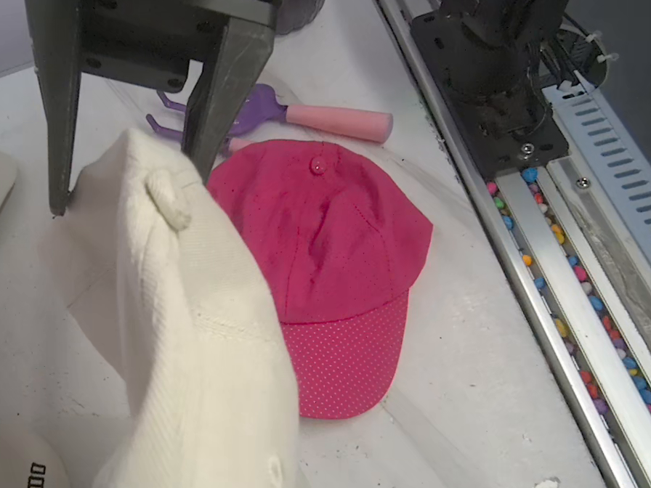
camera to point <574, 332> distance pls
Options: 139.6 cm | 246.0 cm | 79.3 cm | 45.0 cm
45.0 cm
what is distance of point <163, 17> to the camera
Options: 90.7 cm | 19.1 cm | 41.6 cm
19.1 cm
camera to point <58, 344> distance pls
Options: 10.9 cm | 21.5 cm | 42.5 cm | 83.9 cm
42.5 cm
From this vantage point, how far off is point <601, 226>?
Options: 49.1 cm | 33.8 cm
49.1 cm
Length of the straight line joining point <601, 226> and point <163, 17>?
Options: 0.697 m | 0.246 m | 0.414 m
0.414 m
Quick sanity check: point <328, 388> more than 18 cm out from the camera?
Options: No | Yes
Yes
